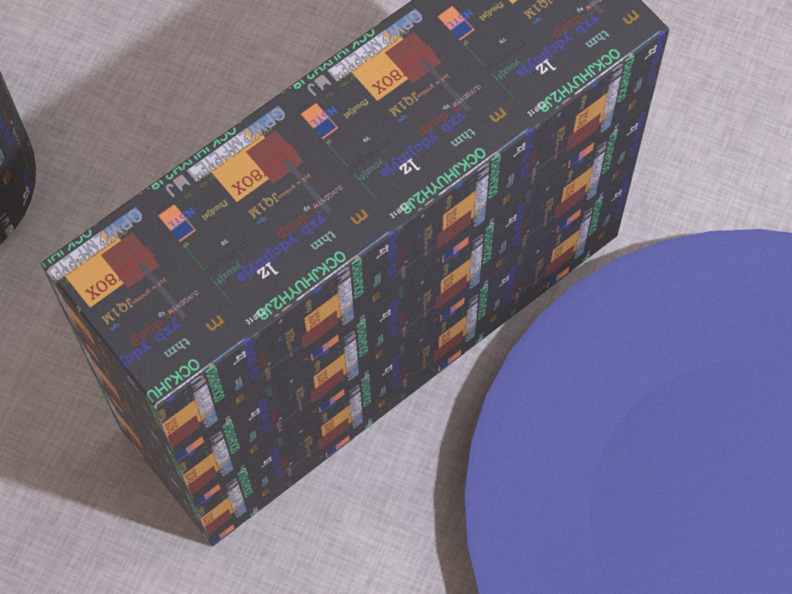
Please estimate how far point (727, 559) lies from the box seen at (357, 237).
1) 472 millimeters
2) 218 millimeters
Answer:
2
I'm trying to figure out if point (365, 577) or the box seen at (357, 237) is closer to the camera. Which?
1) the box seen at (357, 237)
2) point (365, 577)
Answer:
1
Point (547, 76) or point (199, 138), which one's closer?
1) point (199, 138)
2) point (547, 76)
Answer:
2
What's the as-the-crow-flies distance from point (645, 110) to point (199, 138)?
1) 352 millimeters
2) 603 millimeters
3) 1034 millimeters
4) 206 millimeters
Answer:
4
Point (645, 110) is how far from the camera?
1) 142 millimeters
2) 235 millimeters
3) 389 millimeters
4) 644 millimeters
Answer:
4
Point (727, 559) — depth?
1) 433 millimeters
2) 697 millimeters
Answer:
2
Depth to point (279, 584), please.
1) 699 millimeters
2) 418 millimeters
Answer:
1
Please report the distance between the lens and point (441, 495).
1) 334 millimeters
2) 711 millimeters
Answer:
2
